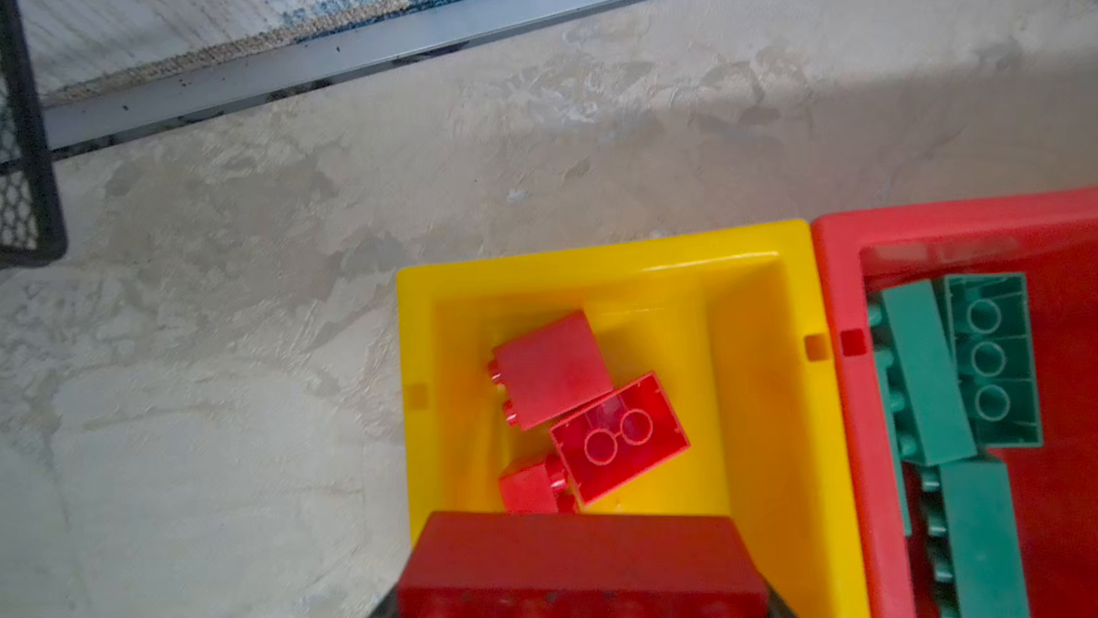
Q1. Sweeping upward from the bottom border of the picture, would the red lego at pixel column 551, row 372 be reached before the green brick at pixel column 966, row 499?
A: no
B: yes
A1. A

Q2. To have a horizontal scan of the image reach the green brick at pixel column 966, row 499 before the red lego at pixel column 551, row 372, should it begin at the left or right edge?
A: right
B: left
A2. A

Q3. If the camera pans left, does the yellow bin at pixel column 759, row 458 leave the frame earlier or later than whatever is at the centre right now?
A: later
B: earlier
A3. B

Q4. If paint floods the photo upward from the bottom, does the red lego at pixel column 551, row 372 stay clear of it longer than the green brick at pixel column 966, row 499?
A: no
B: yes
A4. B

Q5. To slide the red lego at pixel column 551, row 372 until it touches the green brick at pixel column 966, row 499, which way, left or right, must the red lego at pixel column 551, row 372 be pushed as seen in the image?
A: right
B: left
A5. A

